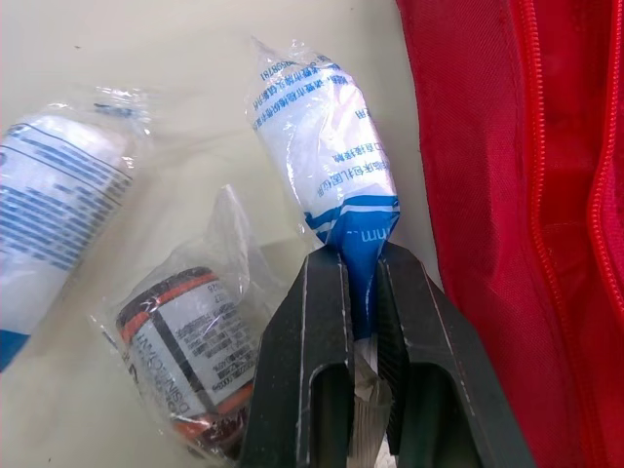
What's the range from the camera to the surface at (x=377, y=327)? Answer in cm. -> About 7.9 cm.
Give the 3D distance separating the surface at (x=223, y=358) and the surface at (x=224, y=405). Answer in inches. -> About 0.4 in.
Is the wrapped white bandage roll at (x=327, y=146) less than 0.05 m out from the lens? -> No.
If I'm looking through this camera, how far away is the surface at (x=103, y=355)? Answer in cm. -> About 10.7 cm.
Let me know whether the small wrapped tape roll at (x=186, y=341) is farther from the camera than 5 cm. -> Yes.
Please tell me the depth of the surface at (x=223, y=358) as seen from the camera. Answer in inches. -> About 3.7 in.
